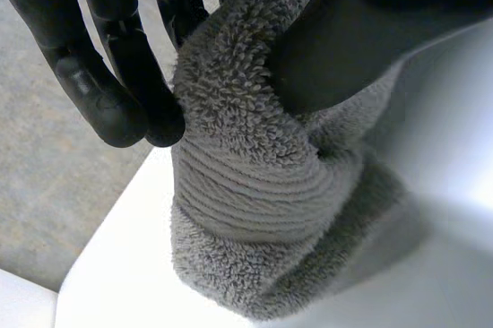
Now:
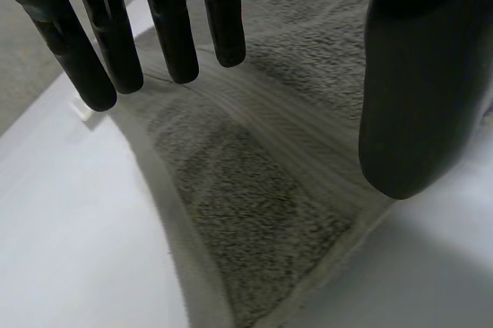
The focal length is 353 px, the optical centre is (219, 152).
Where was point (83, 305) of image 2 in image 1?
out of view
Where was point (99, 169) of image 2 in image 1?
[184, 288]
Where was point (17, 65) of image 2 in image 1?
[102, 169]
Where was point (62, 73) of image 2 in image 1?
hidden
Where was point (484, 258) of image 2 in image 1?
out of view
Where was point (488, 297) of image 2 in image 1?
out of view
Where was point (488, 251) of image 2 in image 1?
out of view
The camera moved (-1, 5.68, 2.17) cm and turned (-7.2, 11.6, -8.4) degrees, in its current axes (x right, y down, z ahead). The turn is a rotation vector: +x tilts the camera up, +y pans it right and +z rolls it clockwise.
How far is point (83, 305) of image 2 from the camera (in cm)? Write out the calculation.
Match in image 1: out of view, so can't triangulate
Depth ≈ 20.1 cm
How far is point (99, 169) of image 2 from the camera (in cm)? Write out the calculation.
Match in image 1: (184, 288)
Lens distortion: small
Corrected for the turn = (184, 288) rotated by (7.2, -11.6, 8.4) degrees = (96, 232)
Disparity in y = 232 - 169 = 63 px
Pixels from centre = 232 - 152 = 80 px
Depth = (focal length · move down - pixels from centre · move ahead) / disparity = (353 · 5.68 - 80 · 2.17) / 63 = (2005.04 - 173.6) / 63 = 1831.44 / 63 = 29.1 cm
